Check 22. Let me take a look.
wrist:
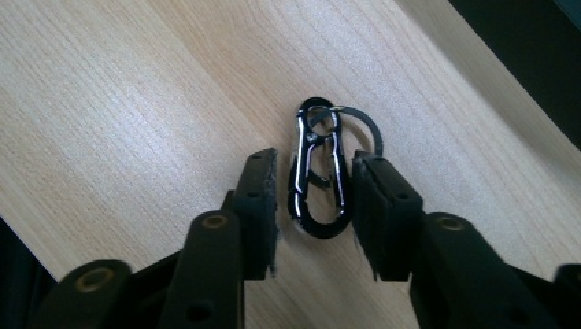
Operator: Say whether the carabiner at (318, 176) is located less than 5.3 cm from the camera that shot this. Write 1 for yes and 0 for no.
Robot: 0
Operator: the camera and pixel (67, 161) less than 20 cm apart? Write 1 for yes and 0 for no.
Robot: 1
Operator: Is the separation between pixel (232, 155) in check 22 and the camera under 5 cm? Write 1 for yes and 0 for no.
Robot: 0
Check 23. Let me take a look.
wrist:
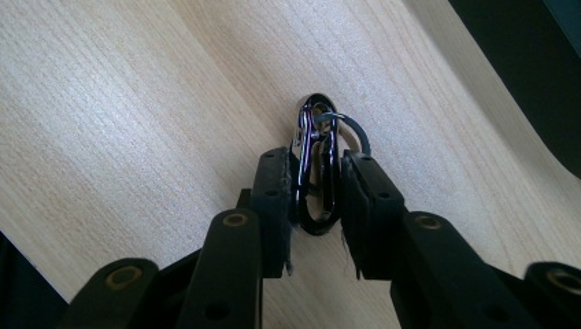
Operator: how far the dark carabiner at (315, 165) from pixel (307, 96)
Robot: The 3D distance between the dark carabiner at (315, 165) and pixel (307, 96) comes to 2.9 cm.
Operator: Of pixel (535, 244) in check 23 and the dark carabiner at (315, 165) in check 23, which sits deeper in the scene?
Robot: Given pixel (535, 244) in check 23 and the dark carabiner at (315, 165) in check 23, the farther one from the lens is pixel (535, 244) in check 23.
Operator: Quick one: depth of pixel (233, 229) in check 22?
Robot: Pixel (233, 229) in check 22 has a depth from the camera of 6.7 cm.
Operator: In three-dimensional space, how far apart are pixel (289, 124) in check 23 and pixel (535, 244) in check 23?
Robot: The real-world distance between pixel (289, 124) in check 23 and pixel (535, 244) in check 23 is approximately 11.5 cm.
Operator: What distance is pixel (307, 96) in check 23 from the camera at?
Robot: Pixel (307, 96) in check 23 lies at roughly 11.1 cm from the camera.
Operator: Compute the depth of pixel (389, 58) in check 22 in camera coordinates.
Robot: The z-distance from the camera to pixel (389, 58) in check 22 is 11.3 cm.
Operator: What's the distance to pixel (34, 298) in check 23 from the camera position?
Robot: The distance from the camera to pixel (34, 298) in check 23 is 10.5 cm.
